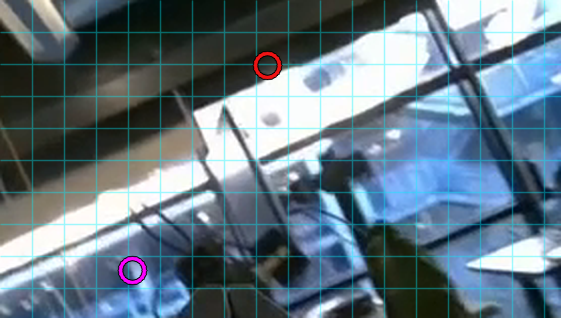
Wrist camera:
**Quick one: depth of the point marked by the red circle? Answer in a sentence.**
Measured from the camera, the point marked by the red circle is 4.23 m away.

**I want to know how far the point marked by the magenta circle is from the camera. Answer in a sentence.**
The depth of the point marked by the magenta circle is 4.03 m.

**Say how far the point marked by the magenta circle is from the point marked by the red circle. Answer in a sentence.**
The actual distance between the point marked by the magenta circle and the point marked by the red circle is close to 1.54 m.

